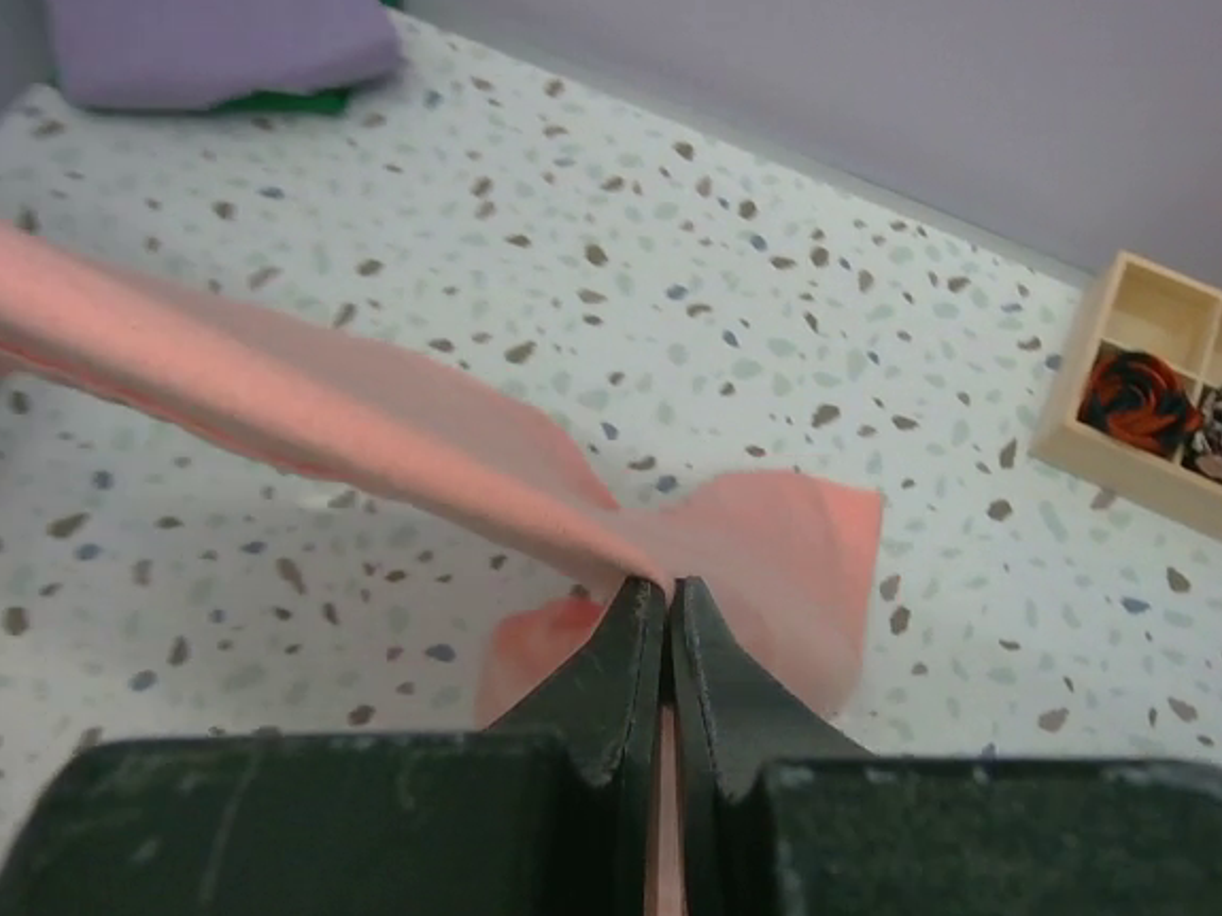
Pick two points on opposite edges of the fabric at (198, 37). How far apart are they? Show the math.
Actual size ≈ 26.8 cm
Endpoints: (52, 37), (396, 37)
Apparent size = 396 - 52 = 344 px
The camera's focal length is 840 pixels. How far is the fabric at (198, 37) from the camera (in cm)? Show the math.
Distance = focal length × actual size / apparent size = 840 × 26.8 / 344 = 65.4 cm
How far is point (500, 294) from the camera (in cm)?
63.6
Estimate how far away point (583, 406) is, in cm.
60.6
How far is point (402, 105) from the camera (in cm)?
69.6
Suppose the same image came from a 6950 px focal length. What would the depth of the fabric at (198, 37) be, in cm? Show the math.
Distance = focal length × actual size / apparent size = 6950 × 26.8 / 344 = 541.5 cm
